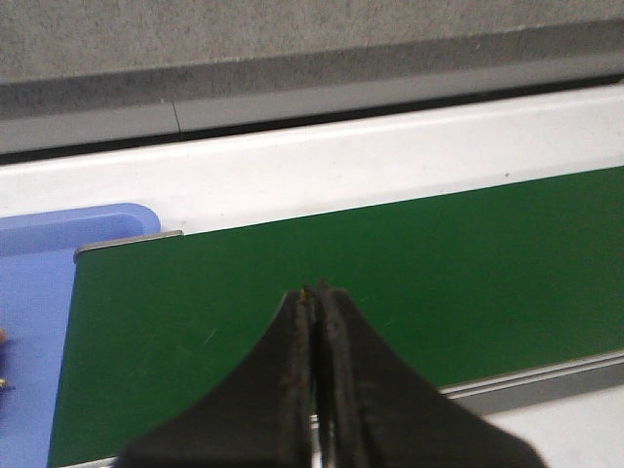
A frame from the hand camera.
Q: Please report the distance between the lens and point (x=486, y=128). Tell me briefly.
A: The depth of point (x=486, y=128) is 52.2 cm.
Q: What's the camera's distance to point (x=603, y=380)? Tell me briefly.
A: Measured from the camera, point (x=603, y=380) is 33.2 cm away.
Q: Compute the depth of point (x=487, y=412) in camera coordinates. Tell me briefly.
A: Looking through the camera, point (x=487, y=412) is about 32.7 cm away.
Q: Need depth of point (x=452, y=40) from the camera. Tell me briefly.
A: The z-distance from the camera to point (x=452, y=40) is 50.0 cm.
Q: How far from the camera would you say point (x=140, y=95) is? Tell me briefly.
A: In this image, the depth of point (x=140, y=95) is roughly 47.8 cm.
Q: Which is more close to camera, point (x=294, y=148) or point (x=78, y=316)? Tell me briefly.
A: Depth-wise, of point (x=294, y=148) and point (x=78, y=316), the nearer is point (x=78, y=316).
